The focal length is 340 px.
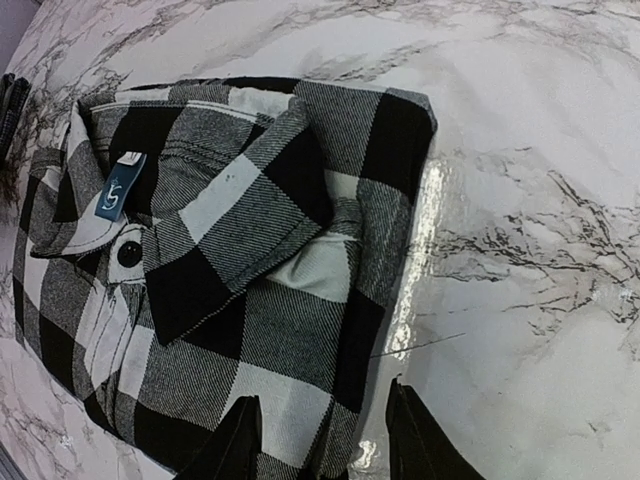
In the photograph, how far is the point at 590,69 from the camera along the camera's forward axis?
0.399 ft

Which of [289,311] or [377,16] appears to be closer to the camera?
[289,311]

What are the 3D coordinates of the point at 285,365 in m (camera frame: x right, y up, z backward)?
(-0.010, -0.048, -0.123)

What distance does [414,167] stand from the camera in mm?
133

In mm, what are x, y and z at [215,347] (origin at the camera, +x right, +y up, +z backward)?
(-37, -43, -126)

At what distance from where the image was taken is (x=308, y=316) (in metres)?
0.12

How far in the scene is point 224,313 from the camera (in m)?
0.13

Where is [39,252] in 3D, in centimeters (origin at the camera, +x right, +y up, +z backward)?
(-15.7, -0.9, -15.6)

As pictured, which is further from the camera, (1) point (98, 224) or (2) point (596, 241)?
(1) point (98, 224)

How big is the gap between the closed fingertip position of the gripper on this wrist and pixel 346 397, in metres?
0.03

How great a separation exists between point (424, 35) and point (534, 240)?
0.386ft

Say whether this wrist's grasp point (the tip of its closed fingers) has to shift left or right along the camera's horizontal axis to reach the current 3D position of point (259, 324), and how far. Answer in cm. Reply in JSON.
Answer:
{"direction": "left", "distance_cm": 2.1}

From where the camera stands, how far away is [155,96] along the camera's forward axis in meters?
0.15

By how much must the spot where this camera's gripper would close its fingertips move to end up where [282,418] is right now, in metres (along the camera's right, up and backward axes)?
(-0.012, -0.017, -0.025)

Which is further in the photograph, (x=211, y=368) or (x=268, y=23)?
(x=268, y=23)

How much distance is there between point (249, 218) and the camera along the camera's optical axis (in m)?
0.12

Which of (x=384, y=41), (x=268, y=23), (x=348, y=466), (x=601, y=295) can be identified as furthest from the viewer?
(x=268, y=23)

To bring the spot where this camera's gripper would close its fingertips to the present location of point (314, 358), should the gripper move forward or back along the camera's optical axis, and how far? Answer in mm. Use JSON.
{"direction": "forward", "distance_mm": 26}

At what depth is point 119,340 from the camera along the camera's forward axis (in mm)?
133

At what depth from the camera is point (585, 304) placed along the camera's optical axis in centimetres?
11.1

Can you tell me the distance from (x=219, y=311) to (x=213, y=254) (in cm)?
2.2

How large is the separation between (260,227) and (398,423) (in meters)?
0.08

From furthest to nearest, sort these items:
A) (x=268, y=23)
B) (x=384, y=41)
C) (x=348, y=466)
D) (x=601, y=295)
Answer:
(x=268, y=23) > (x=384, y=41) > (x=348, y=466) > (x=601, y=295)

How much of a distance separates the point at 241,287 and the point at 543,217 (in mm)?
125

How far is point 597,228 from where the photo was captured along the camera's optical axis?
0.11 metres

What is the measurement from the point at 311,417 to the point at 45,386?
256 millimetres

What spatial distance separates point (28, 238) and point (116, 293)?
0.10 metres
